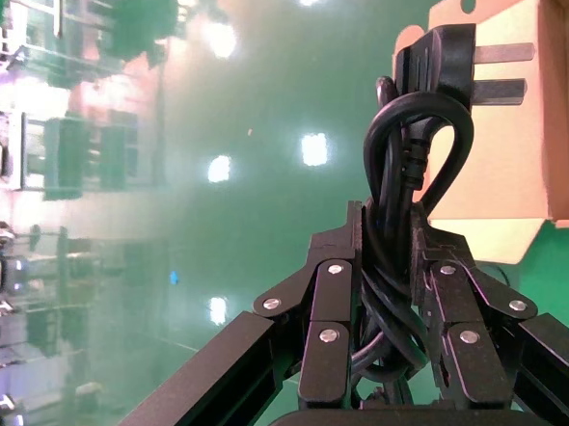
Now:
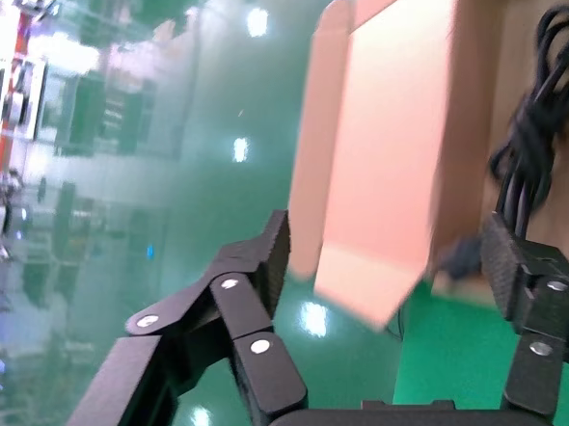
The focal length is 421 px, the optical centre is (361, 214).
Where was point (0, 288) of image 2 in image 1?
[5, 342]
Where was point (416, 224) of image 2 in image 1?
[528, 186]
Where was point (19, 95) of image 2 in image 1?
out of view
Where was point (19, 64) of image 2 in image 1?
out of view
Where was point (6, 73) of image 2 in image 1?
out of view
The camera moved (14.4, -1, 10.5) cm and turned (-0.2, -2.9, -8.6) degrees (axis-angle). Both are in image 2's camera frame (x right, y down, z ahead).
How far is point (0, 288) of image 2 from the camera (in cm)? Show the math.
Same point in image 1: (5, 342)
Lens distortion: small
Corrected for the turn = (5, 342) rotated by (0.2, 2.9, 8.6) degrees = (26, 284)
Parallax in x = 26 - 0 = 26 px
Pixels from centre = 26 - 361 = -335 px
Depth = (focal length × move right - pixels from centre × move ahead) / parallax = (421 × 14.4 - (-335) × 10.5) / 26 = (6062.4 - (-3517.5)) / 26 = 9579.9 / 26 = 368.5 cm
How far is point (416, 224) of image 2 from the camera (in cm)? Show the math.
Same point in image 1: (528, 186)
Lens distortion: small
Corrected for the turn = (528, 186) rotated by (0.2, 2.9, 8.6) degrees = (556, 211)
Parallax in x = 556 - 416 = 140 px
Pixels from centre = 556 - 361 = 195 px
Depth = (focal length × move right - pixels from centre × move ahead) / parallax = (421 × 14.4 - 195 × 10.5) / 140 = (6062.4 - 2047.5) / 140 = 4014.9 / 140 = 28.7 cm
